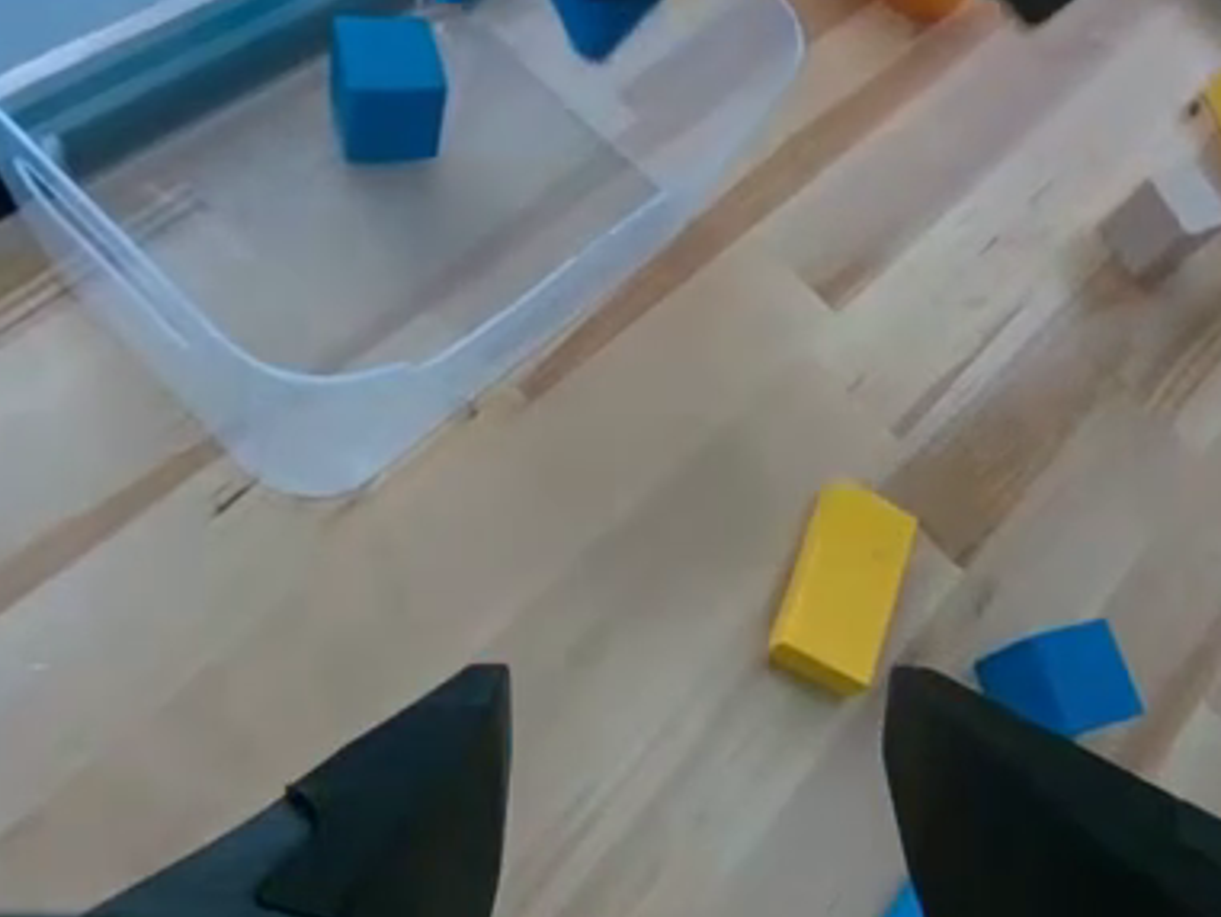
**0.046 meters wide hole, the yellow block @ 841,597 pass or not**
Yep.

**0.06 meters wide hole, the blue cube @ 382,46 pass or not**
Yep.

